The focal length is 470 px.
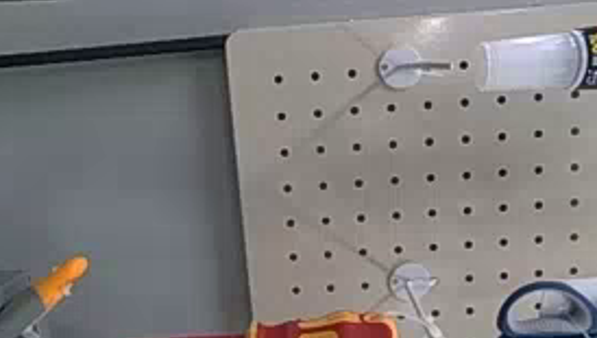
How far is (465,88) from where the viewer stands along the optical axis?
0.37 metres

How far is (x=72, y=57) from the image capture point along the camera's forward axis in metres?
0.38

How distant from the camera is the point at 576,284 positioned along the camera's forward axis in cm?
30.1

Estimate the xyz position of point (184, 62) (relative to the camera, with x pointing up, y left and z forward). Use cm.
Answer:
(9.0, 9.6, 40.0)

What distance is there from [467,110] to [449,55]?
4.5cm

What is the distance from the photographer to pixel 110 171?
0.42m

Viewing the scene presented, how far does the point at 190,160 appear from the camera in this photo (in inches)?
16.25

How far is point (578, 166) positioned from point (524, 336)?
0.15 m

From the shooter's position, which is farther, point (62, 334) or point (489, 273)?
point (62, 334)

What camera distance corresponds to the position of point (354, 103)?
1.225 ft

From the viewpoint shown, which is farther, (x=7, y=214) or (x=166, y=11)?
(x=7, y=214)

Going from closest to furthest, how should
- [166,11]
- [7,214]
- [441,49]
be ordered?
1. [441,49]
2. [166,11]
3. [7,214]

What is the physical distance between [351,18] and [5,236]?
0.36m

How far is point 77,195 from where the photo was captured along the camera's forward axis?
42.2 cm

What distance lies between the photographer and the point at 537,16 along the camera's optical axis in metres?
0.36

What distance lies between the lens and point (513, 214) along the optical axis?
1.249 feet

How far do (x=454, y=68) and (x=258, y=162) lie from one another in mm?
170

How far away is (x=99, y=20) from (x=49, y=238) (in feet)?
0.66

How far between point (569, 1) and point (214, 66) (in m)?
0.30

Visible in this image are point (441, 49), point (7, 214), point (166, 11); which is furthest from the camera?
point (7, 214)

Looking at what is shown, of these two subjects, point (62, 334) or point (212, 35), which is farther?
point (62, 334)

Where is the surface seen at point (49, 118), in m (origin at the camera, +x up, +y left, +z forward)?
(0.044, 0.216, 0.412)

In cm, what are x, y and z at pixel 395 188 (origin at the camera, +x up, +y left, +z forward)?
(-1.6, -7.8, 38.1)
